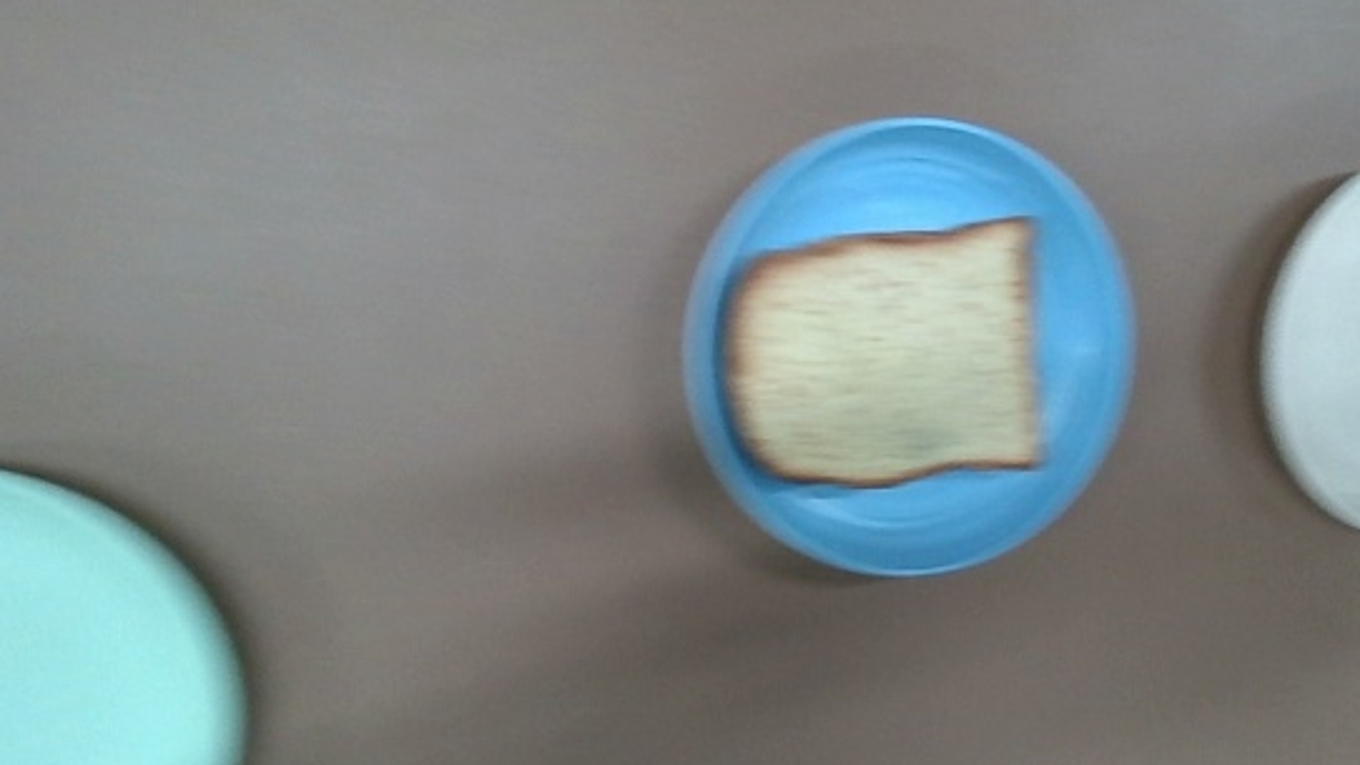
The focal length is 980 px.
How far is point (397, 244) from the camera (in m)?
0.386
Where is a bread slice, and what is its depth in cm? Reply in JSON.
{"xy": [879, 349], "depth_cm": 41.4}
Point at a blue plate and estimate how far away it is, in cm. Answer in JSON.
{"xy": [897, 174], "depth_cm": 42.6}
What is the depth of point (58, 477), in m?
0.367
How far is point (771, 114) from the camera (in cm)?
41.5
